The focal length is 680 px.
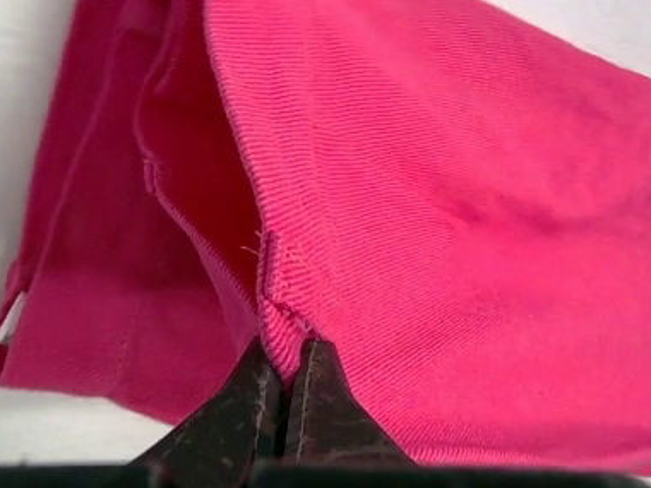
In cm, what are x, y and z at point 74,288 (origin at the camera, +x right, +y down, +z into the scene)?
(-8.2, 1.5, 21.9)

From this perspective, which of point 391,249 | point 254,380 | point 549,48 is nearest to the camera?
point 254,380

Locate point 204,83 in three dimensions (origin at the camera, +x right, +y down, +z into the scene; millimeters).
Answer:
(-38, -51, 217)

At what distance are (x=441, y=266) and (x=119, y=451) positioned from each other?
0.15 meters

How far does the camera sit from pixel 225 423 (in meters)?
0.09

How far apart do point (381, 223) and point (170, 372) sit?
9.5 centimetres

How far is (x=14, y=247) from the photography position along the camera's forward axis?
21.1cm

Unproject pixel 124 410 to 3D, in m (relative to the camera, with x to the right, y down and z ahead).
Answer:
(-0.073, 0.061, 0.241)

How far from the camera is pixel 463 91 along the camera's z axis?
29.0 cm

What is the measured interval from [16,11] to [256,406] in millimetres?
160

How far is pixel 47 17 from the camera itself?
0.21 m

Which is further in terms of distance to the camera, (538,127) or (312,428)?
(538,127)

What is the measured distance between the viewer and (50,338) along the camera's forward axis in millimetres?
214

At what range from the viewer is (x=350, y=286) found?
0.24 metres

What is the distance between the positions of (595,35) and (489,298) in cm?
16.4

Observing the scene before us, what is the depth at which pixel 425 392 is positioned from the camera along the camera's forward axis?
270 millimetres

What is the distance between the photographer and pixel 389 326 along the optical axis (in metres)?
0.26

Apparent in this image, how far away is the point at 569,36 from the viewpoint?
13.72 inches

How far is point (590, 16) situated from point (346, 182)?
0.20 metres

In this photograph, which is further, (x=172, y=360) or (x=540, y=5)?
(x=540, y=5)

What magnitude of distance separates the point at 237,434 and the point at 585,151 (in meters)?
0.30

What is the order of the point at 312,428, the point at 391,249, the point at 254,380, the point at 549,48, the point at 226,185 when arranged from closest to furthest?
the point at 312,428 < the point at 254,380 < the point at 226,185 < the point at 391,249 < the point at 549,48

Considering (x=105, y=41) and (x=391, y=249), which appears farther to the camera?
(x=391, y=249)
